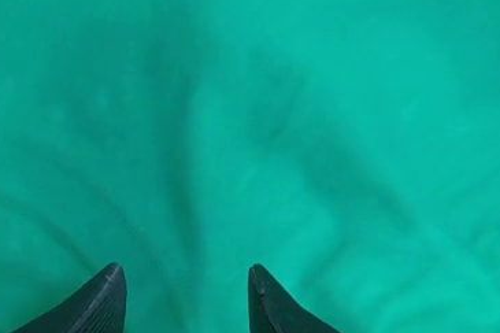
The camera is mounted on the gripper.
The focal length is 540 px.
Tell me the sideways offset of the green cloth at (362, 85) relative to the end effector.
In the left-right direction, the green cloth at (362, 85) is displaced from the claw by 0.071 metres right.
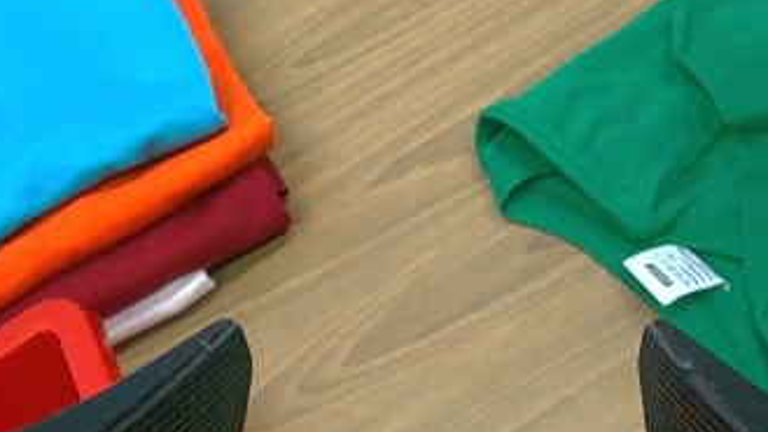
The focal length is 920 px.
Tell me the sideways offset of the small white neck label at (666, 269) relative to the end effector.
In the left-right direction, the small white neck label at (666, 269) is displaced from the claw by 0.082 metres right.
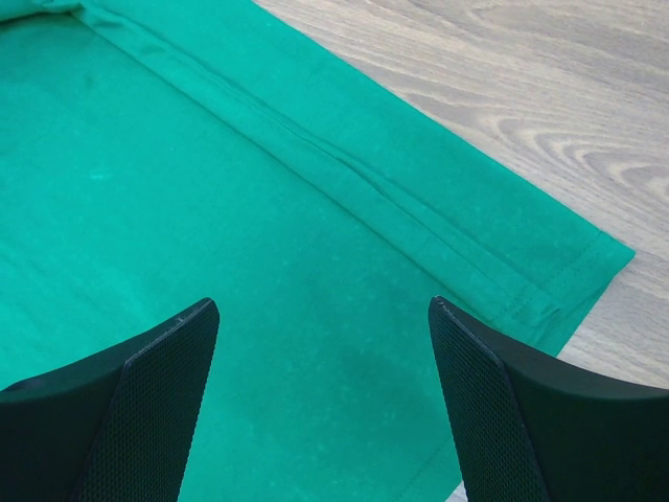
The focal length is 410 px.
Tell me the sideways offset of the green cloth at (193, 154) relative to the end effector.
In the left-right direction, the green cloth at (193, 154) is displaced from the claw by 0.089 metres left.
